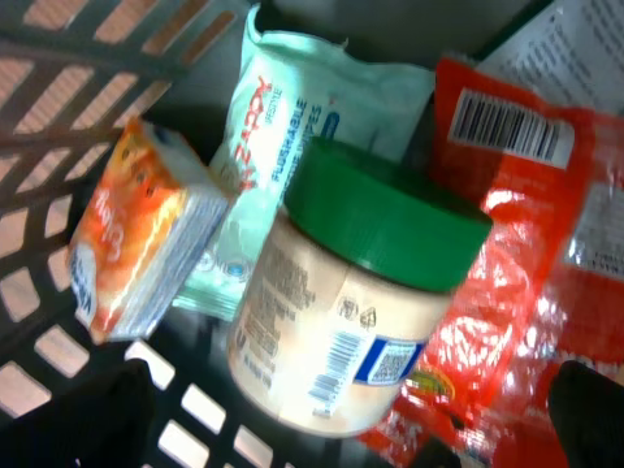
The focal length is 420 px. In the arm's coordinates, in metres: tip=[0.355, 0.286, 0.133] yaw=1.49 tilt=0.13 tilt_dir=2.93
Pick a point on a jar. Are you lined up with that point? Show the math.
Jar: pixel (376, 238)
Spot straight below the gripper: (344, 328)
Offset right in the image: about 0.008 m
Offset up in the image: about 0.027 m
Image right, in the arm's axes = (cos(yaw), sin(yaw)) = (cos(1.49), sin(1.49)) = (0.081, 0.997)
Image up, in the arm's axes = (-sin(yaw), cos(yaw)) = (-0.997, 0.081)
Move = offset right * image right + offset up * image up = 0.008 * (0.081, 0.997) + 0.027 * (-0.997, 0.081) = (-0.026, 0.010) m
Target = tip + move = (0.355, 0.286) + (-0.026, 0.010) = (0.329, 0.296) m
Distance to move = sqrt((-0.026)^2 + 0.010^2) = 0.028 m
Lined up (within 0.02 m)? 0.028 >= 0.02, so no
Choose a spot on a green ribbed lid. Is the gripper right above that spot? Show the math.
Green ribbed lid: pixel (367, 207)
Spot straight below the gripper: (344, 328)
Offset right in the image: about 0.005 m
Offset up in the image: about 0.035 m
Image right, in the arm's axes = (cos(yaw), sin(yaw)) = (cos(1.49), sin(1.49)) = (0.081, 0.997)
Image up, in the arm's axes = (-sin(yaw), cos(yaw)) = (-0.997, 0.081)
Move = offset right * image right + offset up * image up = 0.005 * (0.081, 0.997) + 0.035 * (-0.997, 0.081) = (-0.034, 0.008) m
Target = tip + move = (0.355, 0.286) + (-0.034, 0.008) = (0.321, 0.294) m
Distance to move = sqrt((-0.034)^2 + 0.008^2) = 0.035 m
Lined up (within 0.02 m)? 0.035 >= 0.02, so no
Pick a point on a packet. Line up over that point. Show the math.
Packet: pixel (156, 207)
Spot straight below the gripper: (344, 328)
Offset right in the image: about -0.064 m
Offset up in the image: about 0.025 m
Image right, in the arm's axes = (cos(yaw), sin(yaw)) = (cos(1.49), sin(1.49)) = (0.081, 0.997)
Image up, in the arm's axes = (-sin(yaw), cos(yaw)) = (-0.997, 0.081)
Move = offset right * image right + offset up * image up = -0.064 * (0.081, 0.997) + 0.025 * (-0.997, 0.081) = (-0.030, -0.062) m
Target = tip + move = (0.355, 0.286) + (-0.030, -0.062) = (0.325, 0.224) m
Distance to move = sqrt((-0.030)^2 + (-0.062)^2) = 0.069 m
Lined up already (within 0.02 m)? 0.069 >= 0.02, so no
